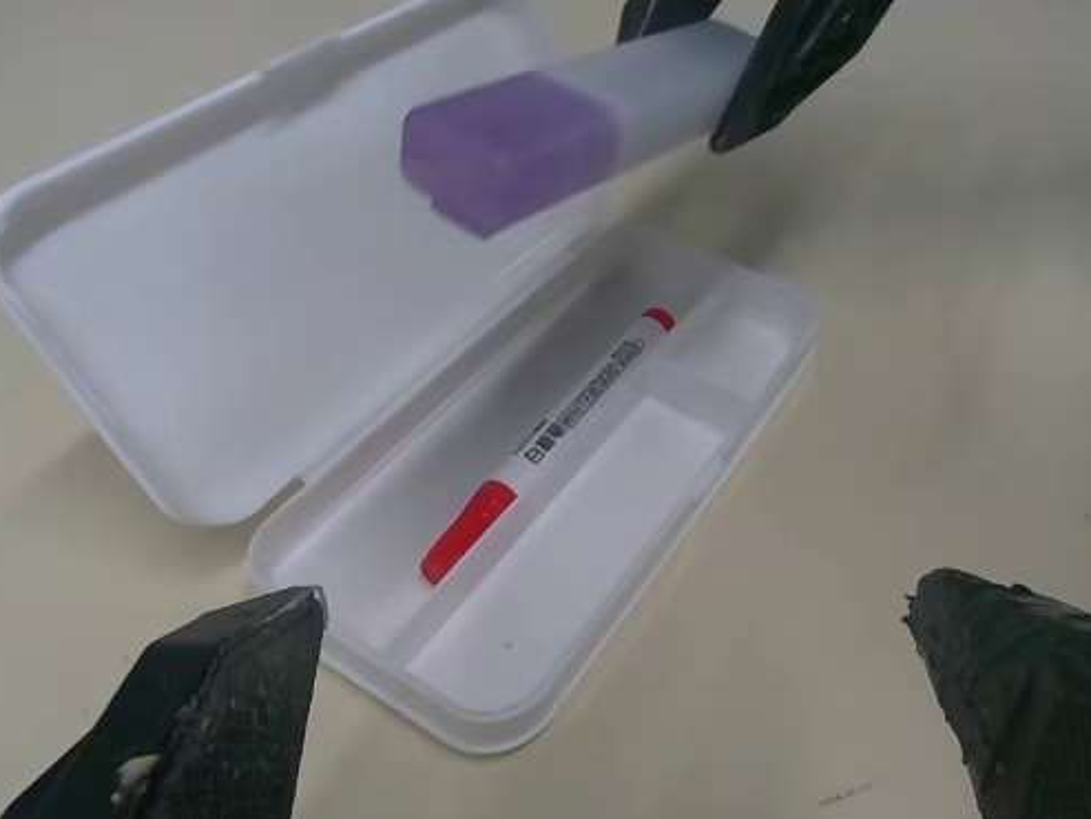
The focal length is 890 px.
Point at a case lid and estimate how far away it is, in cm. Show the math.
Location: (235, 282)
Edges: (230, 85), (389, 414)
Apparent span = √((389 − 230)² + (414 − 85)²) = 365 px
Real span ≈ 9.0 cm
Distance from the camera = focal length × real span / apparent span = 890 × 9.0 / 365 = 21.9 cm
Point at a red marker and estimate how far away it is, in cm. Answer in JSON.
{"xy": [545, 443], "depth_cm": 25.9}
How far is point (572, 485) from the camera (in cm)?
25.1
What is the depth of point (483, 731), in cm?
20.6
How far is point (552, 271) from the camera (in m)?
0.300
